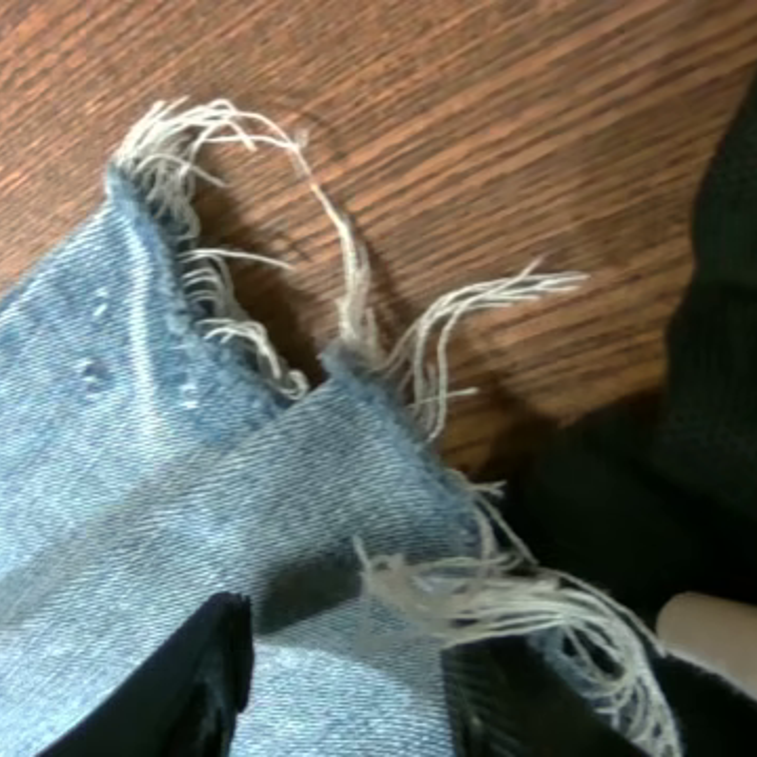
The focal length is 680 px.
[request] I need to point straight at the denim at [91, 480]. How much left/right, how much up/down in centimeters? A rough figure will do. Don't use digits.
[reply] left by four centimetres, up by one centimetre
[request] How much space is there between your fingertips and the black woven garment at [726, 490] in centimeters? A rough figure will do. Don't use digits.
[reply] five centimetres
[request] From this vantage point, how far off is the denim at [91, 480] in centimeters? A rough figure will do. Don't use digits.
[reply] eleven centimetres
